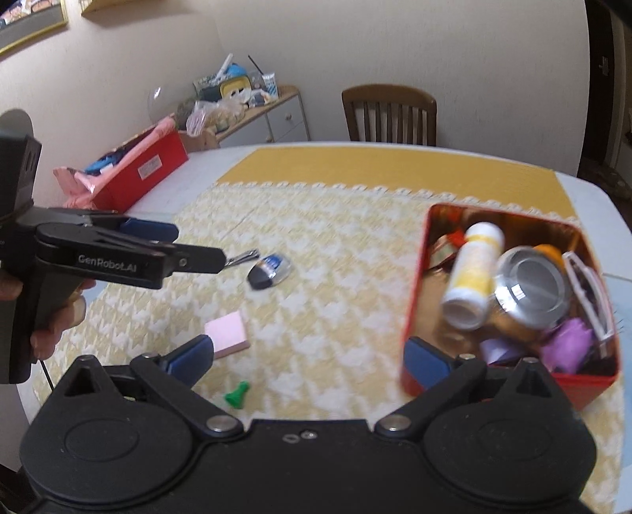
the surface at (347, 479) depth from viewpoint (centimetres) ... 4.2
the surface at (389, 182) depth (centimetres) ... 44.7
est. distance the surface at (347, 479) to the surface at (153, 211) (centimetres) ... 66.8
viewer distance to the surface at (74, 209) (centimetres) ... 20.1
